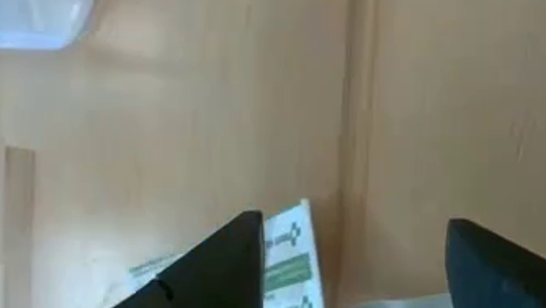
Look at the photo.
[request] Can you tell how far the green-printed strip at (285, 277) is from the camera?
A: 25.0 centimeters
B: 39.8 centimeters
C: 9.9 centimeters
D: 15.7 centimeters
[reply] D
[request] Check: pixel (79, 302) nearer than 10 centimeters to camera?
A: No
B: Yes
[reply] A
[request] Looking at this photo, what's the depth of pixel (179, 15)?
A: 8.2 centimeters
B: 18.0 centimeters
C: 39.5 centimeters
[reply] B
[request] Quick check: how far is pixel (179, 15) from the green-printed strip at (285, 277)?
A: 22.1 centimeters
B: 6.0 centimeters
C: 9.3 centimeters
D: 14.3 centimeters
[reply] C
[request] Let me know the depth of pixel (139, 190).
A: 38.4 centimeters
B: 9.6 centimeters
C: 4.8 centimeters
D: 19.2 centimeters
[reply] D
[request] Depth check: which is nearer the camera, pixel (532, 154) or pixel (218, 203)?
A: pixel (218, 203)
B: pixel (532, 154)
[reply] B
